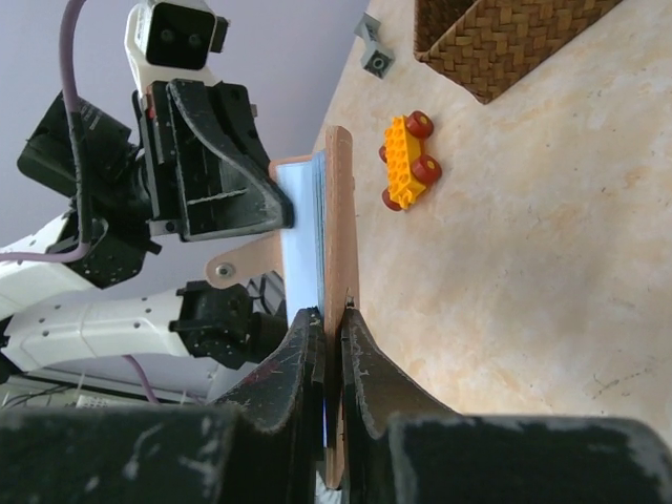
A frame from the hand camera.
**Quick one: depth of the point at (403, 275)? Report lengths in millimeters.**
435 millimeters.

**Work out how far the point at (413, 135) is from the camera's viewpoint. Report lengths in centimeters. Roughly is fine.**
46 centimeters.

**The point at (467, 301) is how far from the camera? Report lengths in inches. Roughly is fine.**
14 inches.

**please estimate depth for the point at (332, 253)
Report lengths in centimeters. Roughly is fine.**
12 centimeters.

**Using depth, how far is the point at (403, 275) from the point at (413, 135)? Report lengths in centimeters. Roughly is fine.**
15 centimeters.

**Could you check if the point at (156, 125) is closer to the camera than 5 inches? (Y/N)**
N.

